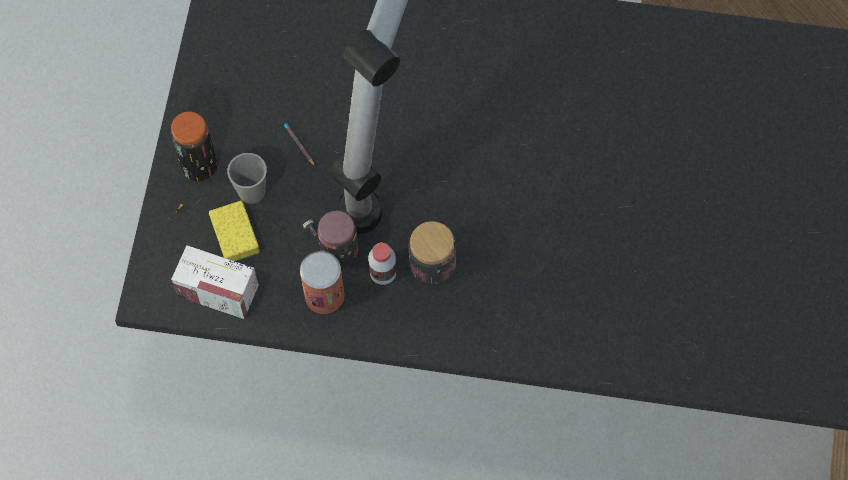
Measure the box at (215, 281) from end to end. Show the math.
Physical size ≈ 13.3 cm
Edges: (176, 268), (253, 294)
Size in pixels = √((253 − 176)² + (294 − 268)²) = 81 px
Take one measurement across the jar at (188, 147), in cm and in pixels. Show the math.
Physical size ≈ 6.2 cm
Edges: (176, 151), (211, 141)
Size in pixels = √((211 − 176)² + (151 − 141)²) = 36 px
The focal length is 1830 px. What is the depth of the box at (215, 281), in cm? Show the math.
Depth = focal length × physical size ÷ size in pixels = 1830 × 13.3 ÷ 81 = 300.5 cm
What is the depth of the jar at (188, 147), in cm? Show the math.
Depth = focal length × physical size ÷ size in pixels = 1830 × 6.2 ÷ 36 = 315.2 cm
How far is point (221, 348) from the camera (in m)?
3.967
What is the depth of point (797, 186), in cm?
313.3
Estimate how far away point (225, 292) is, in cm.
298.4
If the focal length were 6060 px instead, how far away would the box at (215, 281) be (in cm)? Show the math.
Depth = focal length × physical size ÷ size in pixels = 6060 × 13.3 ÷ 81 = 995.0 cm
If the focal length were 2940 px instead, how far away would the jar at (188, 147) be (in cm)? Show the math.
Depth = focal length × physical size ÷ size in pixels = 2940 × 6.2 ÷ 36 = 506.3 cm
